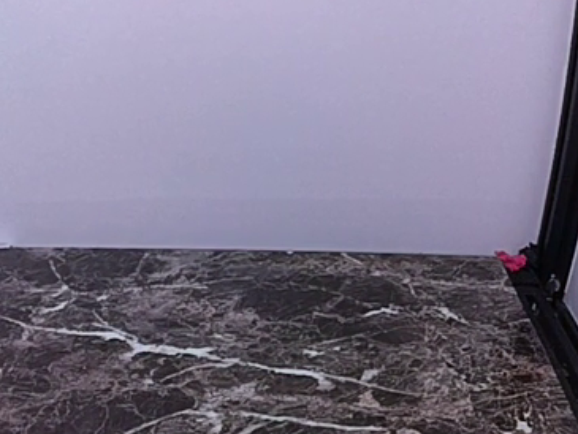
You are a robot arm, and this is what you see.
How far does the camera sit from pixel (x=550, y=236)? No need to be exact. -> Approximately 47cm
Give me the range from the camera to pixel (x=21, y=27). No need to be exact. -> Approximately 45cm
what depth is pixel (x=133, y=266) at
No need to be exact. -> Approximately 46cm
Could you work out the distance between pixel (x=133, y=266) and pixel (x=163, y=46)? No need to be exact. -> Approximately 19cm
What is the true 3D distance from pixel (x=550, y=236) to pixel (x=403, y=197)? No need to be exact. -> Approximately 15cm
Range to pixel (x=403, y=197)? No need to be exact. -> Approximately 49cm
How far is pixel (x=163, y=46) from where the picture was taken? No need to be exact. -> Approximately 45cm
